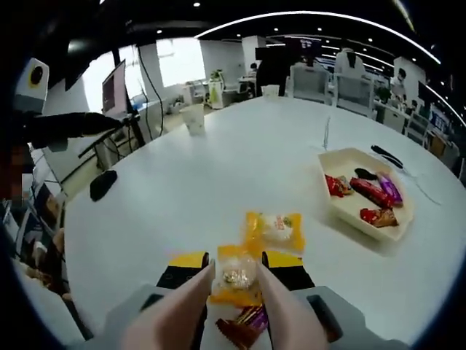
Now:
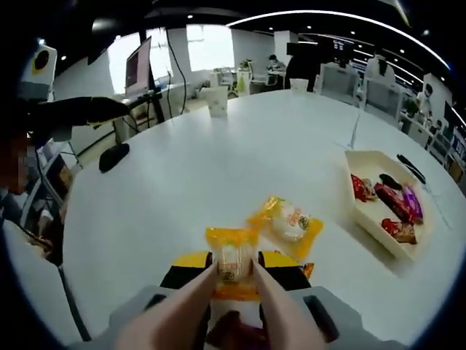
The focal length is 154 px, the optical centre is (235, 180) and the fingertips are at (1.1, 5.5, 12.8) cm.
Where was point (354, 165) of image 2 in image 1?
[328, 166]
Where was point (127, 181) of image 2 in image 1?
[119, 208]
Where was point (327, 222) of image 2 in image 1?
[309, 222]
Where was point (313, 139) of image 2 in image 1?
[288, 146]
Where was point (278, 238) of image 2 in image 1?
[272, 244]
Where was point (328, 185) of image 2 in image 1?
[305, 188]
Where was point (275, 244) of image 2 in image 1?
[269, 248]
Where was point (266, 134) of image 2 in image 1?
[245, 147]
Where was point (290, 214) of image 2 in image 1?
[275, 221]
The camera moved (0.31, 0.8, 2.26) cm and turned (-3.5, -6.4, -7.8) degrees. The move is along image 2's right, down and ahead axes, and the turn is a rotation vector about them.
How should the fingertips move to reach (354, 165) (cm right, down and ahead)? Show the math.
Match in image 1: (328, 166)
Lens distortion: too large to triangulate
Depth ≈ 19.6 cm
Right of the camera ≈ 19.6 cm
Down from the camera ≈ -2.5 cm
Offset = (right, down, depth) − fingertips = (19.6, -2.5, 19.6) − (1.1, 5.5, 12.8) = (18.5, -8.0, 6.8) cm
Would closing now pinch that exact spot? no
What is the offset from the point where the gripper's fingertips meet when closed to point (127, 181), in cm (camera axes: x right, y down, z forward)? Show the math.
Match in image 1: (119, 208)
Lens distortion: too large to triangulate
Depth ≈ 23.0 cm
Right of the camera ≈ -19.6 cm
Down from the camera ≈ 0.2 cm
Offset = (right, down, depth) − fingertips = (-19.6, 0.2, 23.0) − (1.1, 5.5, 12.8) = (-20.7, -5.3, 10.2) cm
Would closing now pinch that exact spot? no
